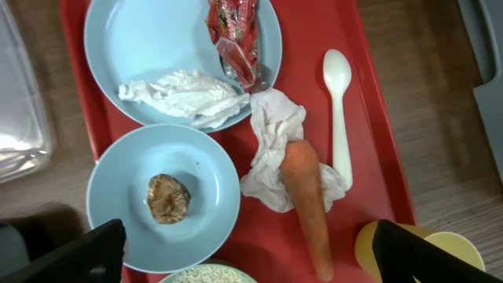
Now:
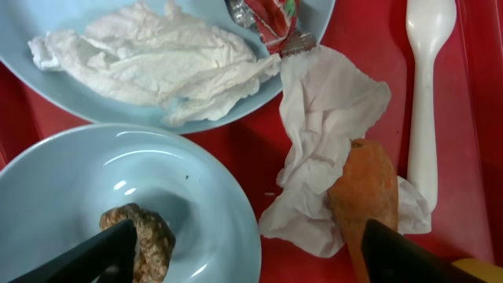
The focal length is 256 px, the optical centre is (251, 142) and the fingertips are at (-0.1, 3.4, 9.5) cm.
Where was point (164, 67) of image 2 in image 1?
[191, 99]
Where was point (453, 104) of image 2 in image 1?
[357, 123]
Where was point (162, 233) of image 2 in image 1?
[184, 189]
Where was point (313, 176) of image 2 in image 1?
[270, 159]
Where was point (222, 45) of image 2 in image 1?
[219, 88]
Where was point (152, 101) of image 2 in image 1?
[185, 115]
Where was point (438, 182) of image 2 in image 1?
[351, 170]
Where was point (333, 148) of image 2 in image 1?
[280, 142]
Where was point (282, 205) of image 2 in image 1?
[254, 175]
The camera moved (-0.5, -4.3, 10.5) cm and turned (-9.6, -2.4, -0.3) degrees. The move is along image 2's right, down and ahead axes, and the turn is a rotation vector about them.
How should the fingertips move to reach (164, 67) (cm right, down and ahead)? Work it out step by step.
Match in image 1: (191, 99)
Lens distortion: small
With the camera's turn undone = (191, 99) rotated by (9.6, 2.4, 0.3) degrees = (200, 53)
Disparity in x = 200 - 164 = 36 px
Pixels from centre = 200 - 251 = -51 px
Depth = (focal length * move right - pixels from centre * move ahead) / disparity = (256 * (-0.5) - (-51) * 10.5) / 36 = (-128 - (-535.5)) / 36 = 407.5 / 36 = 11.3 cm
Right of the camera = (x - centre x) * depth / focal length = (164 - 251) * 11.3 / 256 = -3.8 cm
Down from the camera = (y - centre y) * depth / focal length = (67 - 142) * 11.3 / 256 = -3.3 cm
From the fingertips = (right, down, depth) - fingertips = (-3.8, -3.3, 11.3) - (-0.1, 3.4, 9.5) = (-3.7, -6.7, 1.8) cm
Would closing now pinch that exact spot? no
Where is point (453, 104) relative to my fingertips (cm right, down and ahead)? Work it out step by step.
Match in image 1: (357, 123)
Lens distortion: small
With the camera's turn undone = (357, 123) rotated by (9.6, 2.4, 0.3) degrees = (373, 79)
Disparity in x = 373 - 453 = -80 px
Pixels from centre = 373 - 251 = 122 px
Depth = (focal length * move right - pixels from centre * move ahead) / disparity = (256 * (-0.5) - 122 * 10.5) / (-80) = (-128 - 1281) / (-80) = -1409 / (-80) = 17.6 cm
Right of the camera = (x - centre x) * depth / focal length = (453 - 251) * 17.6 / 256 = 13.9 cm
Down from the camera = (y - centre y) * depth / focal length = (104 - 142) * 17.6 / 256 = -2.6 cm
From the fingertips = (right, down, depth) - fingertips = (13.9, -2.6, 17.6) - (-0.1, 3.4, 9.5) = (14.0, -6.0, 8.1) cm
Would closing now pinch that exact spot? no
